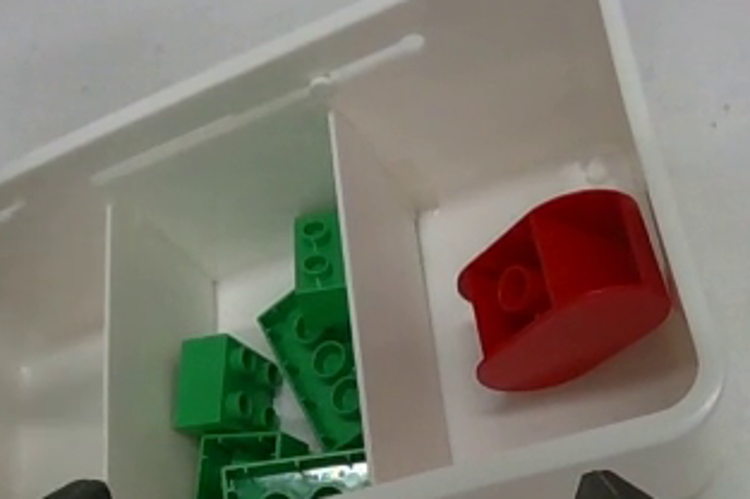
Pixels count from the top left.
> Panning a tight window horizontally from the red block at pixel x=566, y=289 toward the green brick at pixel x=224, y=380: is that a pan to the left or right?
Left
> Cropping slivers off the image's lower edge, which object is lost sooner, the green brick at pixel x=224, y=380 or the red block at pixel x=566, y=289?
The green brick
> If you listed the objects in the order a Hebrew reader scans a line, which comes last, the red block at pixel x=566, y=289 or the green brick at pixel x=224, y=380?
The green brick
